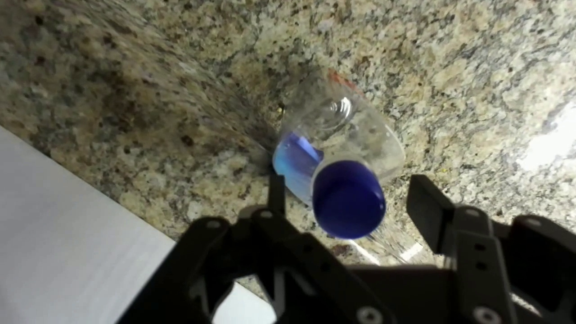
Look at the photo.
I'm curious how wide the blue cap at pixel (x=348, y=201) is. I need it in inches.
Just about 1.1 inches.

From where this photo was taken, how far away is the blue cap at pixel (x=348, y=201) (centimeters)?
About 13.3 centimeters.

